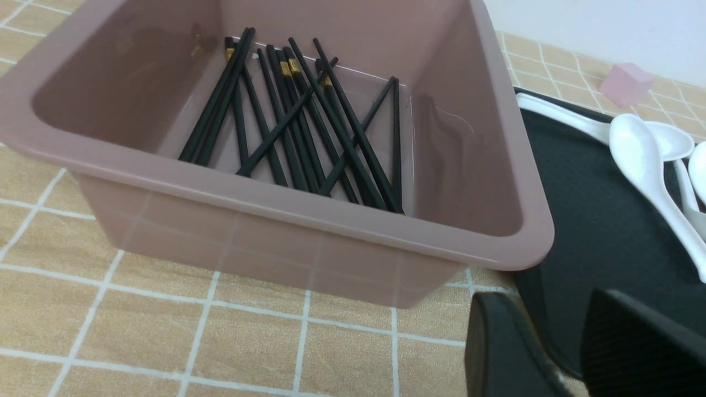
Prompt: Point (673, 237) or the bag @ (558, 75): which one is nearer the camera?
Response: I can't see the bag here.

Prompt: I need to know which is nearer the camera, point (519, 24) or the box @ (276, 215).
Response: The box @ (276, 215)

